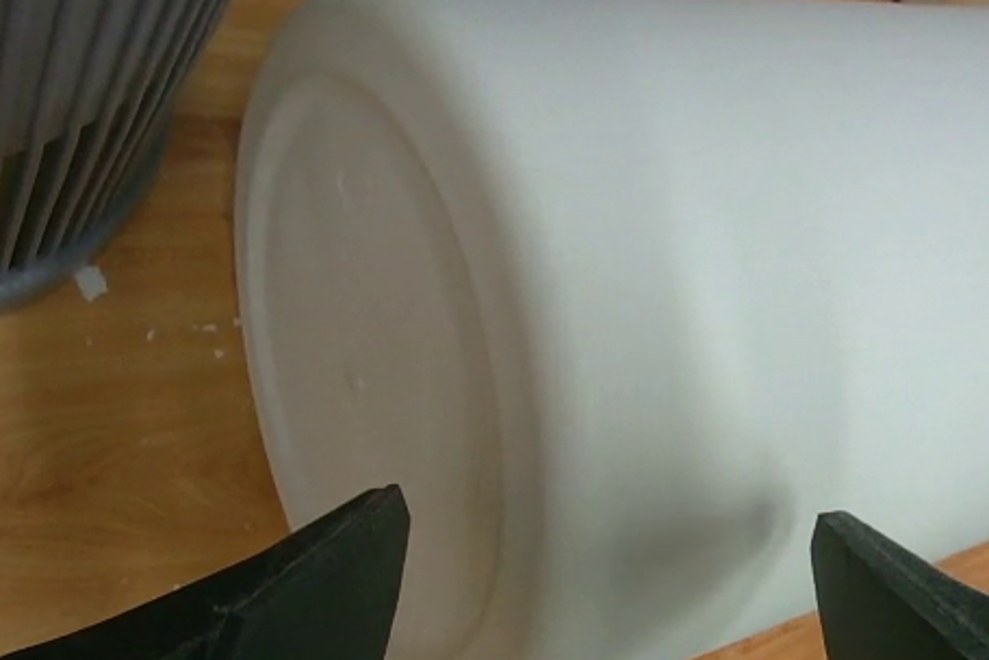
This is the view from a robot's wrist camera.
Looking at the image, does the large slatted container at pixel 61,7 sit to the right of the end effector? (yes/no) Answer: No.
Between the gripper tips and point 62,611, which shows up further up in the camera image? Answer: The gripper tips.
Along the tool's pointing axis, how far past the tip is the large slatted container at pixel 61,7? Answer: Approximately 2.0 centimeters.
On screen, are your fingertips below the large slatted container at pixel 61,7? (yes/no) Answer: Yes.
